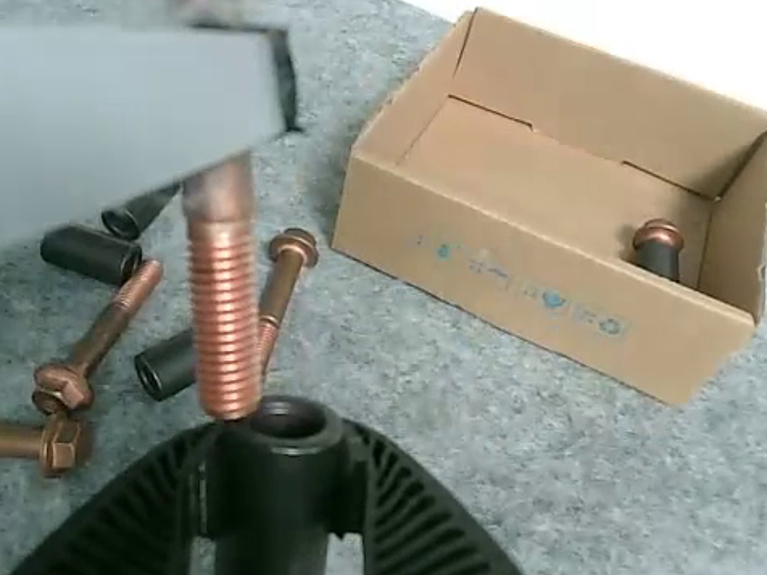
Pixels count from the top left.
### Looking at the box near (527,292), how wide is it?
roughly 15.9 centimeters

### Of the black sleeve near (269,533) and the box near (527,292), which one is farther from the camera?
the box

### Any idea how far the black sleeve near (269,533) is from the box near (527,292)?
roughly 19.0 centimeters

